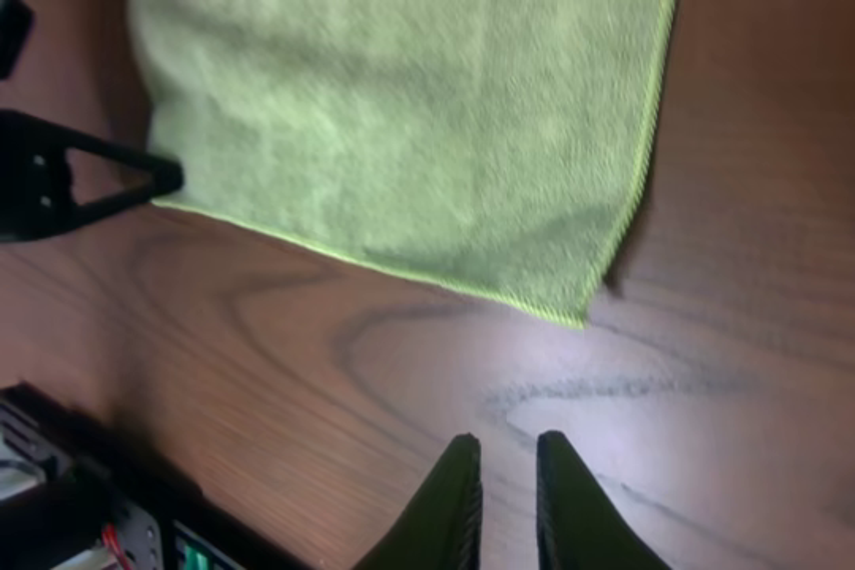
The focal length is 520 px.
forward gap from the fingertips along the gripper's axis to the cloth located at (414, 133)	15.7 cm.
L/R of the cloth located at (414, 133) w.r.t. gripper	Left.
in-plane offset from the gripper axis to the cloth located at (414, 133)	3.9 cm to the left, then 3.7 cm up.
